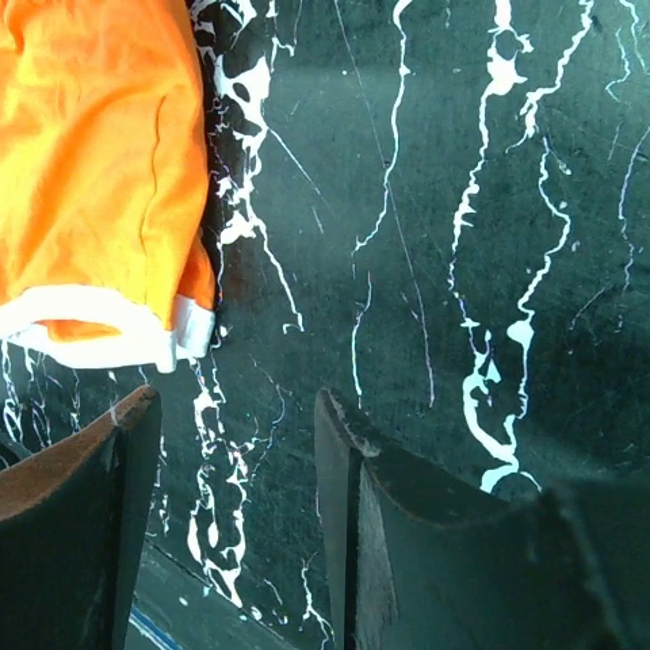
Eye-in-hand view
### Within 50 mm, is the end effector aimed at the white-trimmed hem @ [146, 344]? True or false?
False

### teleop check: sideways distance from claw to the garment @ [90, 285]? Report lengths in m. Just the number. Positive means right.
-0.076

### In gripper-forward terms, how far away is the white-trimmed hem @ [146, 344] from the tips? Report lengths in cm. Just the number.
7.8

